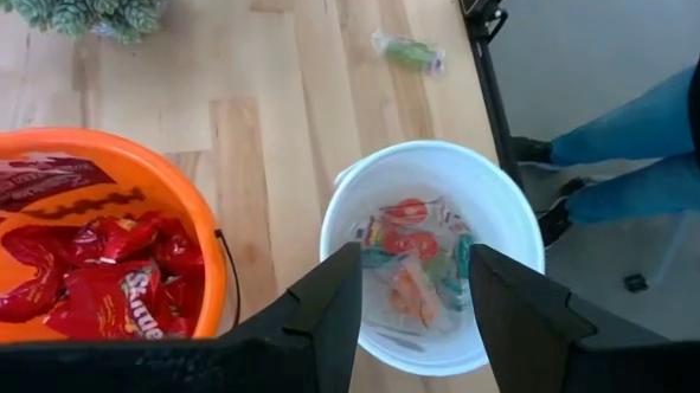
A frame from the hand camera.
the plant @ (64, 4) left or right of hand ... left
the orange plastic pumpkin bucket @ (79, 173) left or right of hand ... left
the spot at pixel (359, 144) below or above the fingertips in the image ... above
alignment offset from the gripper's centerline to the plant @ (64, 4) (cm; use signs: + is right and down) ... (-22, -9)
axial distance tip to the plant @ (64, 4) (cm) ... 18
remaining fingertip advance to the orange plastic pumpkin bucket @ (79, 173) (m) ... 0.12
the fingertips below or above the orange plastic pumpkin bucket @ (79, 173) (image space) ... below
